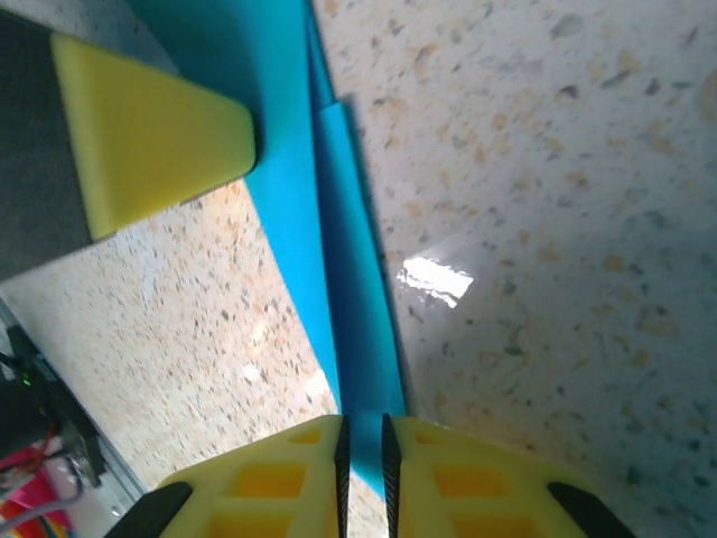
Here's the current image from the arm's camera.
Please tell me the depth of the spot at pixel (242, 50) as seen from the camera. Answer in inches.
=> 3.9in
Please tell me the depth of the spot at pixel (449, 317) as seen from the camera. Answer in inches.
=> 3.3in
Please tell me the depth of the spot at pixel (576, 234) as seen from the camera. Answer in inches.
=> 2.6in
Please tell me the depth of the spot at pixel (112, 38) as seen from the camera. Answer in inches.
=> 5.5in
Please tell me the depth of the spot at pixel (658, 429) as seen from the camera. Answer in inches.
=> 2.6in
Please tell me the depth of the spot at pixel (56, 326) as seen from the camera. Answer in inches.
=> 13.0in
